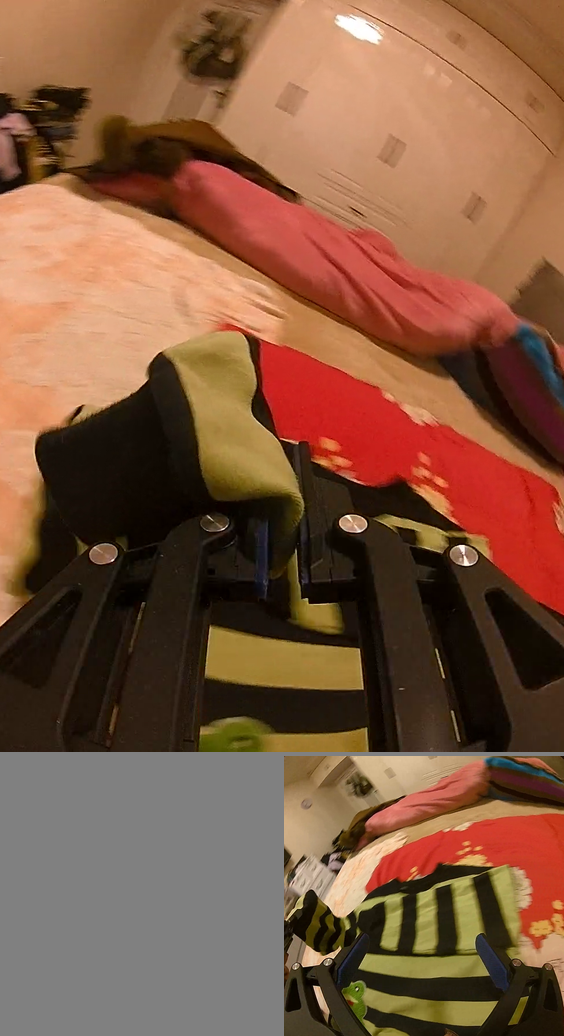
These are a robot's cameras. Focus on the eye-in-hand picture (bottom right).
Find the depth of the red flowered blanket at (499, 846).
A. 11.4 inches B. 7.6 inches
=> A
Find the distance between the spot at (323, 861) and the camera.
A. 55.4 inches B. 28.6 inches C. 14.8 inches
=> A
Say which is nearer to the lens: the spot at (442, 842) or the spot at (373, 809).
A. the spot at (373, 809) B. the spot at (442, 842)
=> B
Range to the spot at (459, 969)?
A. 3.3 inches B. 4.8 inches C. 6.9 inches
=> C
